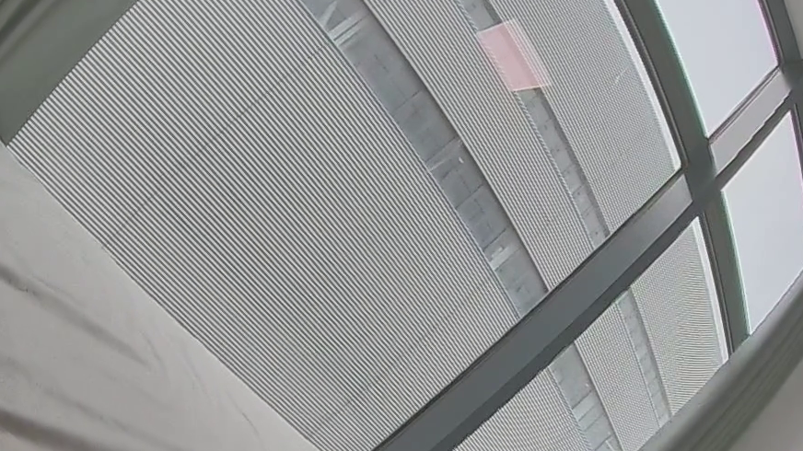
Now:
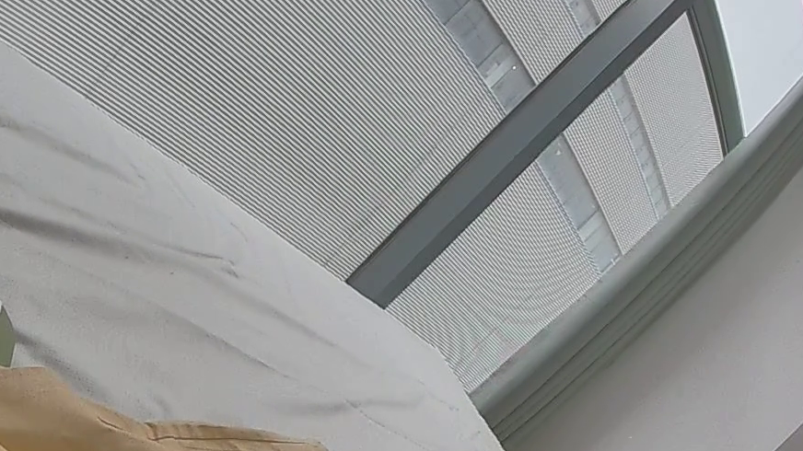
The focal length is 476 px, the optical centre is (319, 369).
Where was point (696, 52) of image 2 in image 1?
[705, 255]
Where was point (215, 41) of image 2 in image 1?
[249, 222]
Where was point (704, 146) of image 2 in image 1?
[710, 348]
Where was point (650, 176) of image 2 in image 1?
[652, 378]
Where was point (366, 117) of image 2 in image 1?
[387, 312]
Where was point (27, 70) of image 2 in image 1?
[58, 222]
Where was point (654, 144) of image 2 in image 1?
[662, 345]
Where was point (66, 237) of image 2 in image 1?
[66, 445]
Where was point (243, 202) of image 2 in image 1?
[254, 384]
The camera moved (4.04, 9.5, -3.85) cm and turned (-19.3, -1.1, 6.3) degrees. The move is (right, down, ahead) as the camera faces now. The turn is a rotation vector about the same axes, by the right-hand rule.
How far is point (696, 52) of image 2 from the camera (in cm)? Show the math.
Match in image 1: (705, 255)
Lens distortion: too large to triangulate
Depth by eye ≈ 122.4 cm
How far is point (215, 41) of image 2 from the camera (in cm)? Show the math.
Match in image 1: (249, 222)
Lens distortion: too large to triangulate
Depth by eye ≈ 96.5 cm
